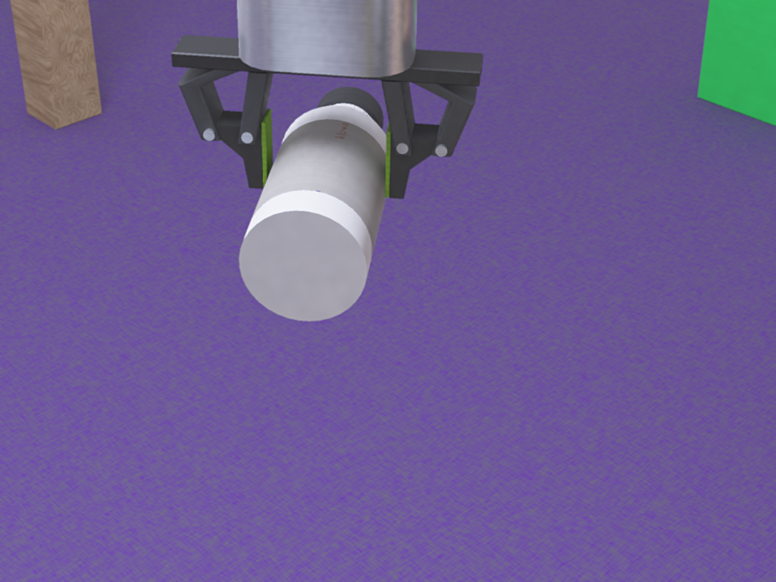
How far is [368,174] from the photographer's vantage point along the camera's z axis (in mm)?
544

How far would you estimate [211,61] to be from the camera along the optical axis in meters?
0.53

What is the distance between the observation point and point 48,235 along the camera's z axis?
2.59 m

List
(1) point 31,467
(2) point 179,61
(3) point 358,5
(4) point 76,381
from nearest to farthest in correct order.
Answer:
(3) point 358,5, (2) point 179,61, (1) point 31,467, (4) point 76,381

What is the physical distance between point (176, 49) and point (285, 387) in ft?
5.50

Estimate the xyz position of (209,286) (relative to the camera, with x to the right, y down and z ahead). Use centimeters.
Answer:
(-30.8, -0.8, 244.3)

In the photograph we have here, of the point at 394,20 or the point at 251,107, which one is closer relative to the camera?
the point at 394,20

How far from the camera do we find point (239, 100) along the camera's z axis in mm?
3081

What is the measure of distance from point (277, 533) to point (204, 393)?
34.3 cm

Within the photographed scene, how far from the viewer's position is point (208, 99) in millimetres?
548

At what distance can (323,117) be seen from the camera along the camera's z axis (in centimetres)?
56.7

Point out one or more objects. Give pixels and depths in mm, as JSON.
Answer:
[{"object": "bottle", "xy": [319, 210], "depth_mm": 504}]

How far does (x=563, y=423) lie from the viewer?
83.29 inches

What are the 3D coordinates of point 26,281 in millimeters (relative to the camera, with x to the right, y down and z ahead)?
(-627, -16, 2457)

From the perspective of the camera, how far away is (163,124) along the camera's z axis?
2.98 metres

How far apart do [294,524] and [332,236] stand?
1468 mm

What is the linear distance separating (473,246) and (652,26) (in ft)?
3.77

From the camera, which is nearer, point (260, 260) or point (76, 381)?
point (260, 260)
